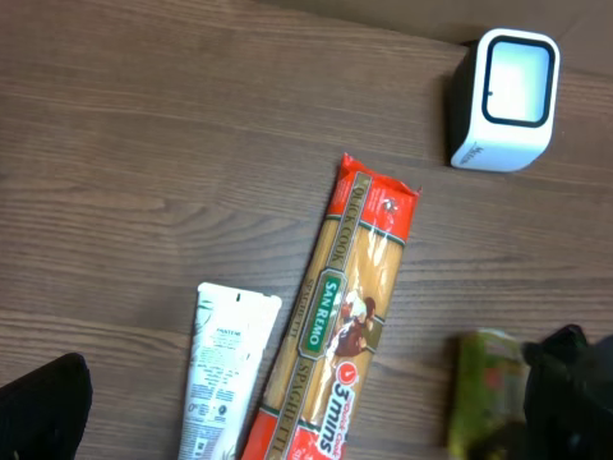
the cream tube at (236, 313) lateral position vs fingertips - 5.8 cm left
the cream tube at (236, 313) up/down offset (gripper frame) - 15.6 cm down
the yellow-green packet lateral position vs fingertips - 16.4 cm right
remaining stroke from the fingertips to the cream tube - 22.8 cm
